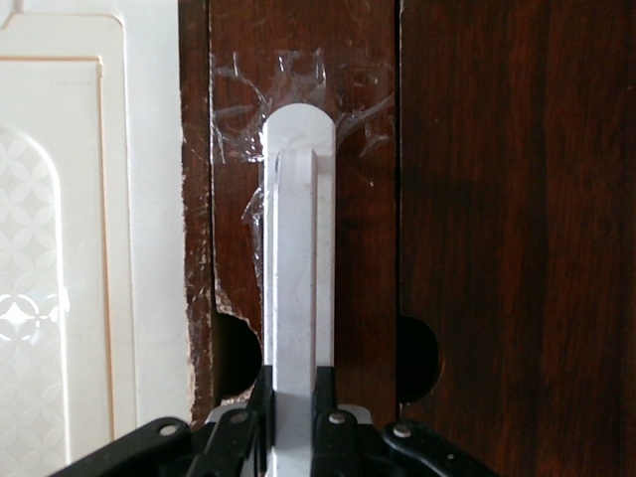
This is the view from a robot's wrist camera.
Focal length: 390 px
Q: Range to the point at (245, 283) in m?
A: 0.17
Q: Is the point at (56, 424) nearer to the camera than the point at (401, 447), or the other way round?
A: point at (401, 447)
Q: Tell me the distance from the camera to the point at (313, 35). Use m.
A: 0.17
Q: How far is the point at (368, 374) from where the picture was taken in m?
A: 0.17
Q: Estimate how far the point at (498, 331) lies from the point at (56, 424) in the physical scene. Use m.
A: 0.22
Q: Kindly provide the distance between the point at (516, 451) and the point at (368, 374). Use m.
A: 0.08
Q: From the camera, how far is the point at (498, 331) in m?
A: 0.17
